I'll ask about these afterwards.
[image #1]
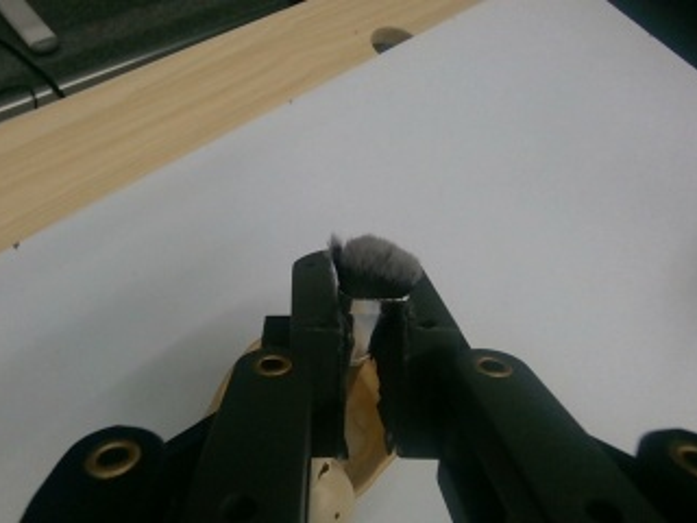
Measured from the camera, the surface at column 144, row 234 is 26.4 cm away.
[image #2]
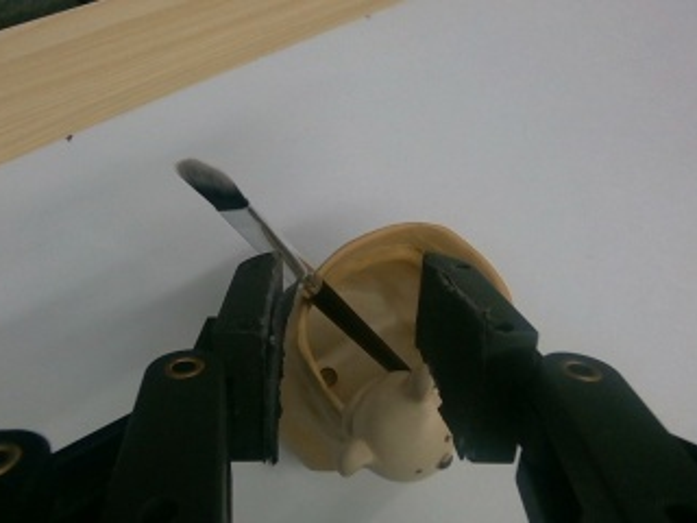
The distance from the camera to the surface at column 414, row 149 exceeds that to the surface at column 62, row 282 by 7.8 cm.
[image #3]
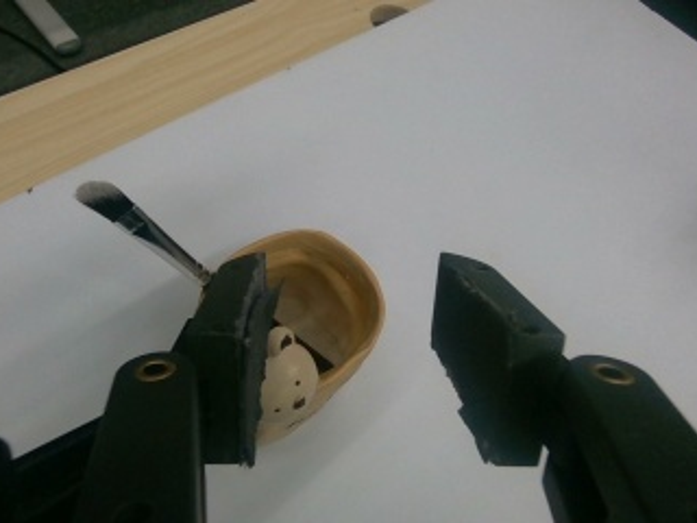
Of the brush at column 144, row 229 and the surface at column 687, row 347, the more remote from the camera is the surface at column 687, row 347.
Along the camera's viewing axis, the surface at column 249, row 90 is 33.7 cm out.
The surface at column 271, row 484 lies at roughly 22.6 cm from the camera.
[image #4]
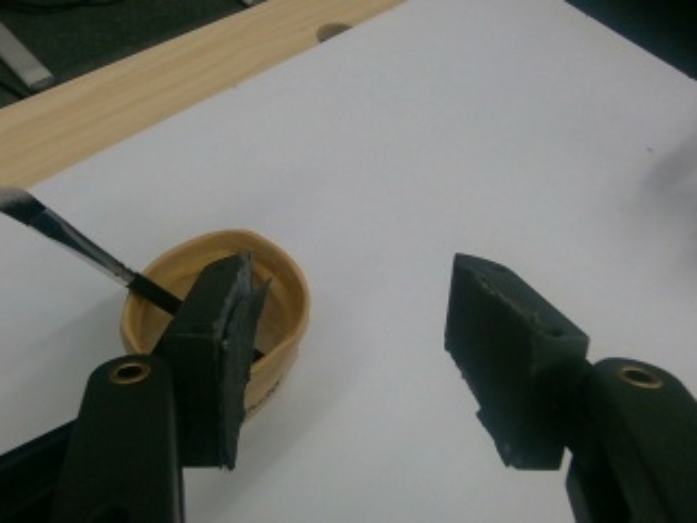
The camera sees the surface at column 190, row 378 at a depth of 7.1 cm.
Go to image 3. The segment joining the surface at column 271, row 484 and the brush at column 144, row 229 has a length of 14.3 cm.
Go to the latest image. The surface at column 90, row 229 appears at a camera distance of 27.8 cm.
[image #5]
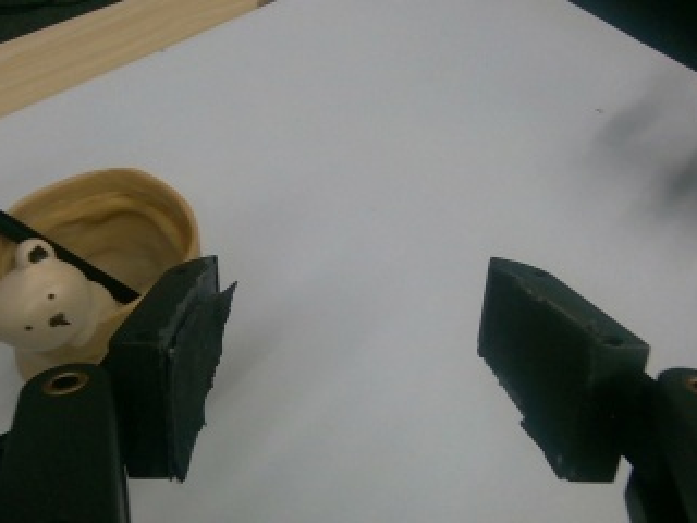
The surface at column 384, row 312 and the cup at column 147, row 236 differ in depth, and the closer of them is the cup at column 147, row 236.
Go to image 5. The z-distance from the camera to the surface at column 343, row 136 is 33.8 cm.
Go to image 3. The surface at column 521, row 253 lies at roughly 32.8 cm from the camera.
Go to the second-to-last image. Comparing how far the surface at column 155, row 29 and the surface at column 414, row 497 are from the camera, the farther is the surface at column 155, row 29.
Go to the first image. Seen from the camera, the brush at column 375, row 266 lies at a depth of 9.5 cm.
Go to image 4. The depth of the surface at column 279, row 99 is 37.1 cm.
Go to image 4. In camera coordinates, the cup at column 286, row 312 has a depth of 21.8 cm.
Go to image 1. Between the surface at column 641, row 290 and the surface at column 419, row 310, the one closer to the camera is the surface at column 419, row 310.
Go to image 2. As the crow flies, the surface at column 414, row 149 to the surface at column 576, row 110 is 12.8 cm.
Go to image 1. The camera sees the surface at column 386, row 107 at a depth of 36.2 cm.
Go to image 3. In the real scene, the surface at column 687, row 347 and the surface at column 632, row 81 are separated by 25.5 cm, point to point.
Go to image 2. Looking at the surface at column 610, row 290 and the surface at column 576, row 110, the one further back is the surface at column 576, row 110.
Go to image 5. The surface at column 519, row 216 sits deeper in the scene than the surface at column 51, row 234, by 15.0 cm.
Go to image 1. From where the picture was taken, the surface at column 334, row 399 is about 7.9 cm away.
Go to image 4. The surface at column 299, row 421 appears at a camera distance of 25.0 cm.
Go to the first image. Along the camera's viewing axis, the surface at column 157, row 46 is 117.4 cm out.
